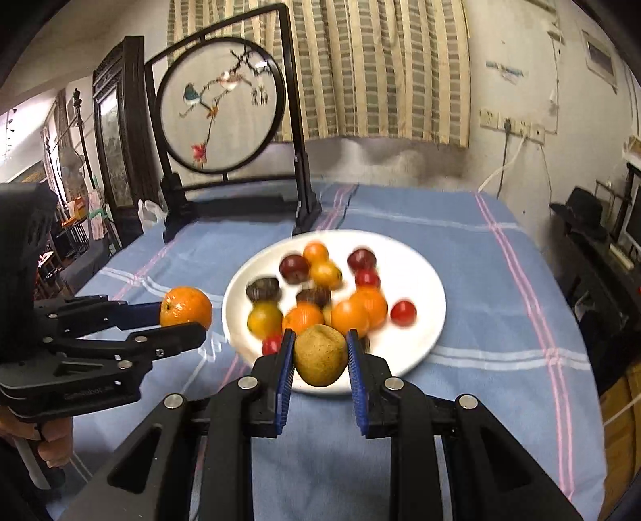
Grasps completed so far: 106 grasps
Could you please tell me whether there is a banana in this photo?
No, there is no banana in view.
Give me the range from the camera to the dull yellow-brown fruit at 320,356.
Approximately 9.8 cm.
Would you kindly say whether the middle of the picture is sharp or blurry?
The middle of the picture looks reasonably sharp.
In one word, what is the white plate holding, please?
Fruit
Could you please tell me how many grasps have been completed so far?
106 grasps
